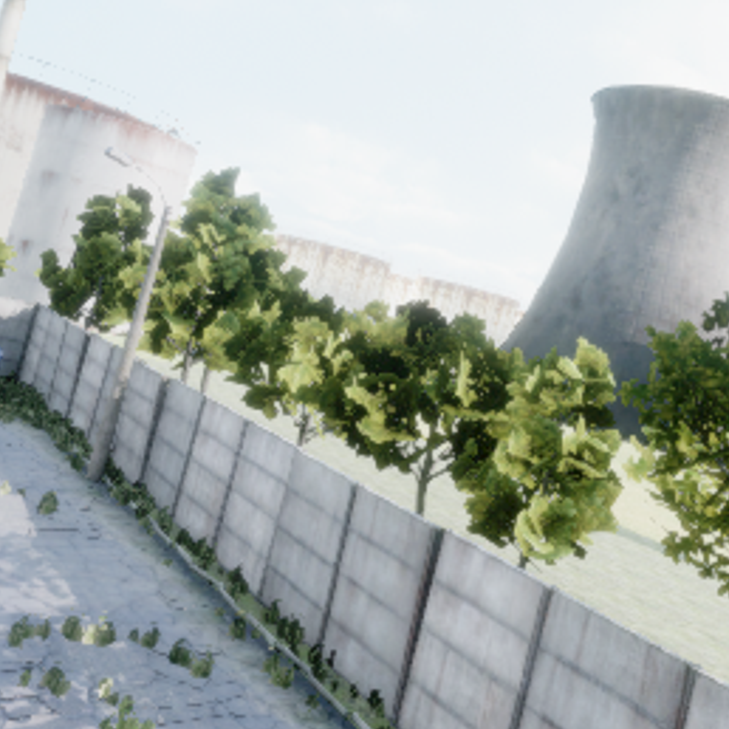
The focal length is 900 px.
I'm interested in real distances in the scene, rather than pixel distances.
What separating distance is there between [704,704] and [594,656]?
2003 mm

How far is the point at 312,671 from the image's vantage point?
62.6 feet

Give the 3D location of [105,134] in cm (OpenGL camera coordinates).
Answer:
(-2085, 1902, -7323)

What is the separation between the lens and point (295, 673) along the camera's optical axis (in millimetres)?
19220

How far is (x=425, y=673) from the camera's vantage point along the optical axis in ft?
57.4

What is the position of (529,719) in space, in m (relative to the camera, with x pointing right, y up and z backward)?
(2.73, -5.61, -15.29)

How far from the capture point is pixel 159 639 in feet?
63.1

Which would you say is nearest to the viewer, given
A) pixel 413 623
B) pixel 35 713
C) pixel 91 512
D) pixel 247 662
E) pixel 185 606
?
pixel 35 713

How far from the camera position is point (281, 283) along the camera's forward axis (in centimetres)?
4083

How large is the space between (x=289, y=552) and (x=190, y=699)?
5407 mm

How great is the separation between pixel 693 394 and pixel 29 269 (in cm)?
6917

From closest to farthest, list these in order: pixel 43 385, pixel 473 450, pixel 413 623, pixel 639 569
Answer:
pixel 413 623 < pixel 473 450 < pixel 639 569 < pixel 43 385

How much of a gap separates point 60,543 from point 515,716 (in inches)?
501

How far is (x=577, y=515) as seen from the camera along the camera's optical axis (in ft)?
75.8

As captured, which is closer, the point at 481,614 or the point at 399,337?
the point at 481,614

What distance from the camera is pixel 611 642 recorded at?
14.2 meters

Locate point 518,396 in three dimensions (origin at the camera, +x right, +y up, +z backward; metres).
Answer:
(3.89, -0.71, -22.56)

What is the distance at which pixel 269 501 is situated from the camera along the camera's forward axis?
23.2 metres

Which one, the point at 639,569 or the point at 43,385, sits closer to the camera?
the point at 639,569

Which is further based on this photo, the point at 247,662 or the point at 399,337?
the point at 399,337

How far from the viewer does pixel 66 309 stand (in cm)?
4445

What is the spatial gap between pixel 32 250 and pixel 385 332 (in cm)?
5545

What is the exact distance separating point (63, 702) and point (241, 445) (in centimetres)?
980
